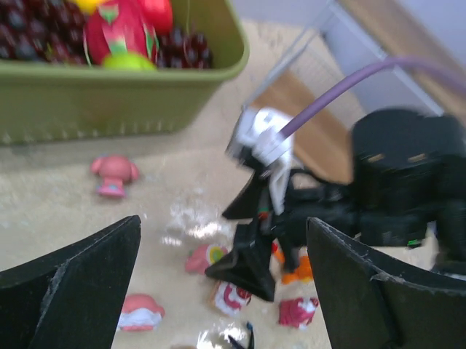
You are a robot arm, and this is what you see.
Input: Is the pink bear toy located at (117, 171) on the gripper's right or left side?
Output: It's left for the pink bear toy located at (117, 171).
Input: How far does the camera sit from the pink bear toy located at (117, 171)?
Output: Roughly 36.0 cm from the viewpoint.
Input: What's the approach-axis offset to the orange creature located at (303, 274) from the fingertips?
Output: The orange creature located at (303, 274) is 9.1 cm ahead.
Input: Left or right: where is the orange creature located at (303, 274) relative to the jaws?
Output: Right, no doubt.
